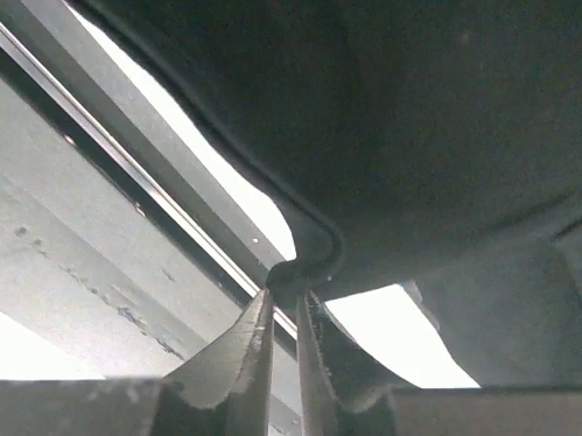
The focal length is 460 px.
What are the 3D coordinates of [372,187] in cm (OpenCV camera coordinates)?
(3.0, -1.1, 16.7)

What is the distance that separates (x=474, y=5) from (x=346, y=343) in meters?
0.10

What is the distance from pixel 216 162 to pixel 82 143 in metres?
0.05

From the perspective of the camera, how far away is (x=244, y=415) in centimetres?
7.1

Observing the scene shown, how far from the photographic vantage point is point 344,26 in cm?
14.0

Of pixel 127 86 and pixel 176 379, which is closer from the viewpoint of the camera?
pixel 176 379

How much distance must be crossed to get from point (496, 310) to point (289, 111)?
12.5 cm

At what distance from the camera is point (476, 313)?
0.651 ft

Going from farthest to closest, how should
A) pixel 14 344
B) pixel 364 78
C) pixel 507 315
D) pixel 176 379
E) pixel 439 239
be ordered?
pixel 14 344, pixel 507 315, pixel 439 239, pixel 364 78, pixel 176 379

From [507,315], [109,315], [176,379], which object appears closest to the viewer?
[176,379]

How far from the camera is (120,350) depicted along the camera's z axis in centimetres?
27.0

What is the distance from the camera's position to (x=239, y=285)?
0.23 m

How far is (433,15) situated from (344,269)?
0.09 m

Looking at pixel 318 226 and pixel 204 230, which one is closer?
pixel 318 226

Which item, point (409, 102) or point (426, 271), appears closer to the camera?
point (409, 102)

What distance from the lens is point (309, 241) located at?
0.17 metres

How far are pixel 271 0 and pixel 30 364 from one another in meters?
0.28

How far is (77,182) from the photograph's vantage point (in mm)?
189

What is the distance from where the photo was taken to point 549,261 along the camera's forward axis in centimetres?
18.3

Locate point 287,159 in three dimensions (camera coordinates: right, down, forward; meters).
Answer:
(-0.001, -0.021, 0.167)

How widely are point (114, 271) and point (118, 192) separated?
2.01 inches

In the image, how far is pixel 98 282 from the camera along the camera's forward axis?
0.753 ft

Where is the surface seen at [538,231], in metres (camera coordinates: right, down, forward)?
(0.093, 0.005, 0.170)
